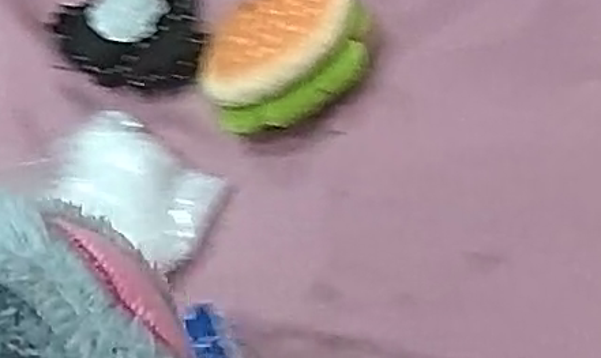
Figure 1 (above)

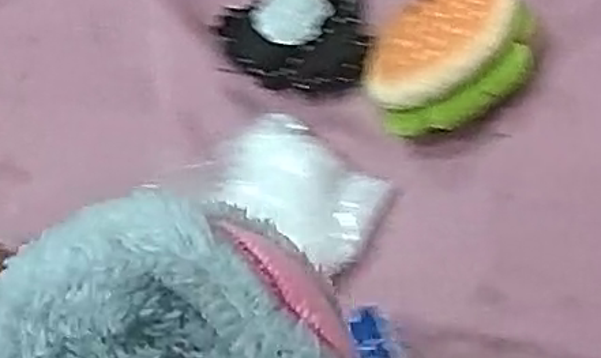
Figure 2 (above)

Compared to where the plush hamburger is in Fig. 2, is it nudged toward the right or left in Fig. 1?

left

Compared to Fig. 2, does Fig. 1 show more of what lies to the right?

yes

